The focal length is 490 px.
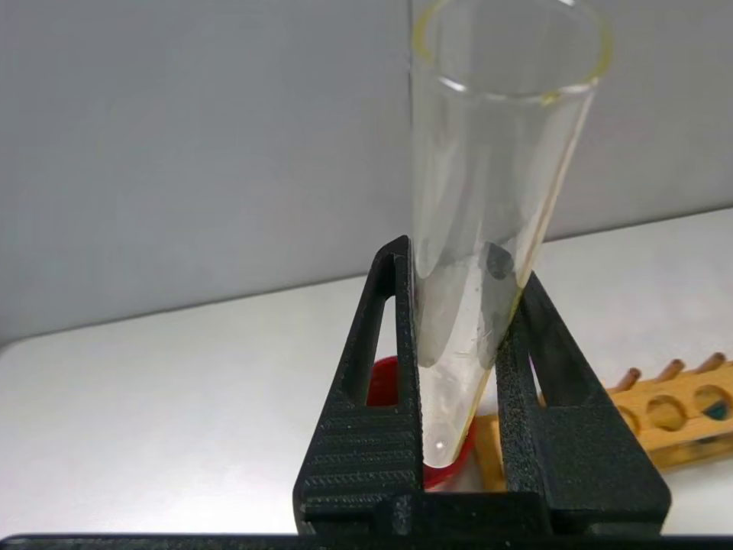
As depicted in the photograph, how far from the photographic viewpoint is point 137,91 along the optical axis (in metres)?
0.30

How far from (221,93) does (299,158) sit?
6.8 centimetres

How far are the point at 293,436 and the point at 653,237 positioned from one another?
373mm

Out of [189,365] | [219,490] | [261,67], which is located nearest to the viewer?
[261,67]

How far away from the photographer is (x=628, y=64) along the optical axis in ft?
1.07

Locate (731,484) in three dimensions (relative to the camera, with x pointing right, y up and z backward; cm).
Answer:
(25.5, -14.6, -32.2)

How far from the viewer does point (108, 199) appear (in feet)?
1.19

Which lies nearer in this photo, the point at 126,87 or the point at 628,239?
the point at 126,87

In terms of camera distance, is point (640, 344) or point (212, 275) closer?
point (640, 344)

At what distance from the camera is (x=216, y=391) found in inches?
16.58

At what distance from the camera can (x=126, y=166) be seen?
34.1 centimetres

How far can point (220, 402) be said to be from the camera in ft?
1.36

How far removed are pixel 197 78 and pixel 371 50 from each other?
0.345 feet

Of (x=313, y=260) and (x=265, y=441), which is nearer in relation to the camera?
(x=265, y=441)

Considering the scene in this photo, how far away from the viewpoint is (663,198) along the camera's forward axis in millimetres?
437

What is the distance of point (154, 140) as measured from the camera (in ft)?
1.08

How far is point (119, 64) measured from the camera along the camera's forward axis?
28.8 cm

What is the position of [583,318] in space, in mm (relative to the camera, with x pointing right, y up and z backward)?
(188, -37, -410)

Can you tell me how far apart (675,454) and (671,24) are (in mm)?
295

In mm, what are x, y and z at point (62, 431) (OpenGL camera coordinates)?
(-245, -127, -418)

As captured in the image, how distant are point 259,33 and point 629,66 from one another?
0.814ft

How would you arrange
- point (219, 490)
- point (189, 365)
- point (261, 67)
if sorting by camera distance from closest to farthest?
point (261, 67) < point (219, 490) < point (189, 365)

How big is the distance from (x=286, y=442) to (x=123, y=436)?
135 millimetres
